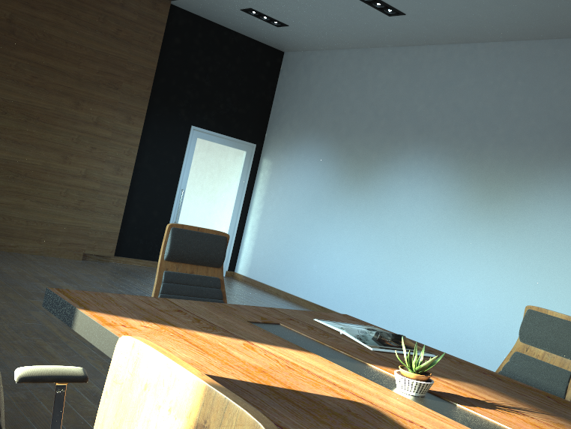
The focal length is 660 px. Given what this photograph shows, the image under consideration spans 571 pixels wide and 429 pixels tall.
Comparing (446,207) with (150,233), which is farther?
(150,233)

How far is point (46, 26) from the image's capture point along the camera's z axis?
831cm

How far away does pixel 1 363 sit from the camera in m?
4.19

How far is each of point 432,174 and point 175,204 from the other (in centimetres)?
391

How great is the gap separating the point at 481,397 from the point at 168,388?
1950mm

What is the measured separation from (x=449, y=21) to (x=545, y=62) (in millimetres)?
1134

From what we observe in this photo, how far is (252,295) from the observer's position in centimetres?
926

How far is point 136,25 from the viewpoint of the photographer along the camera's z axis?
9.00m

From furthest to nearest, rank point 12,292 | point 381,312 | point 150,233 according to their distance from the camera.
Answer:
point 150,233 → point 381,312 → point 12,292

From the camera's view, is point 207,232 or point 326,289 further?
point 326,289

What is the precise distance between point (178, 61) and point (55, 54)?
1.78 m

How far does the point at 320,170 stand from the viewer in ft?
31.3

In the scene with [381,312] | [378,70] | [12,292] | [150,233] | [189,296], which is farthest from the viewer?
[150,233]

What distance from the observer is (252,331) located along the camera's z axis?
282 centimetres

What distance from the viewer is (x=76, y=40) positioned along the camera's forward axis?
8.55 meters

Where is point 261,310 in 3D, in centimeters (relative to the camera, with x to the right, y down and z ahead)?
(-12, 49, 339)

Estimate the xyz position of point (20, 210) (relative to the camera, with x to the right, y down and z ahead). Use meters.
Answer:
(-3.30, -0.05, 8.45)

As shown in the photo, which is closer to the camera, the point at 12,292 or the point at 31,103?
the point at 12,292

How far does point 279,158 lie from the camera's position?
1033 centimetres

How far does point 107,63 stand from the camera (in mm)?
8845

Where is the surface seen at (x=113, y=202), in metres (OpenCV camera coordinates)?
(-2.35, -0.17, 9.19)

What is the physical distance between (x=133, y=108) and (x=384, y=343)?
6.84m

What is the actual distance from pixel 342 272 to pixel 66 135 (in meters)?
4.00
